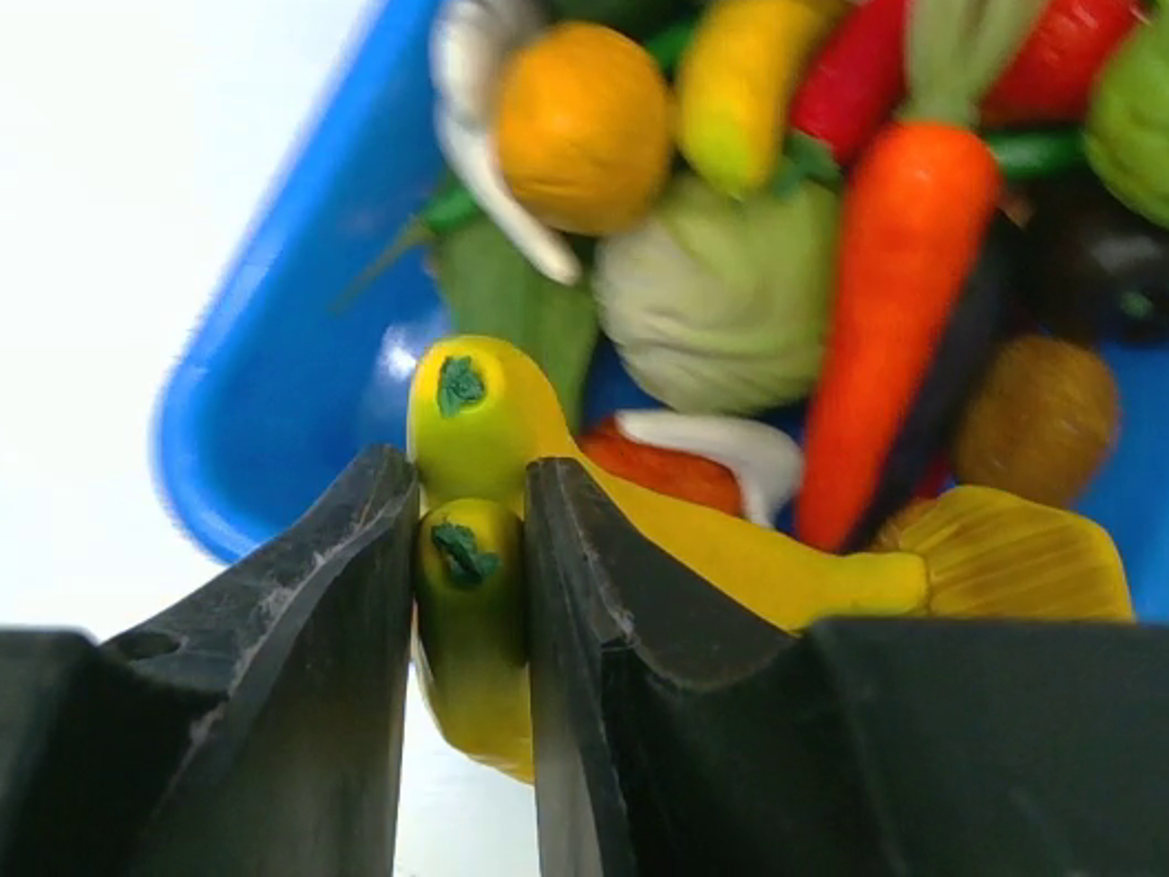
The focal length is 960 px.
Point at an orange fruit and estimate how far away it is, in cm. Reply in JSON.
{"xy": [582, 102], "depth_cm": 26.3}
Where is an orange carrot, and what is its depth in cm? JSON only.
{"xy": [927, 180], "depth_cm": 28.4}
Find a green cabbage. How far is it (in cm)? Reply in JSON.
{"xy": [712, 281], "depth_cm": 30.3}
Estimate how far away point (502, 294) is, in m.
0.350
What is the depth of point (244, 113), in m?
0.432
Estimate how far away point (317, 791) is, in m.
0.068
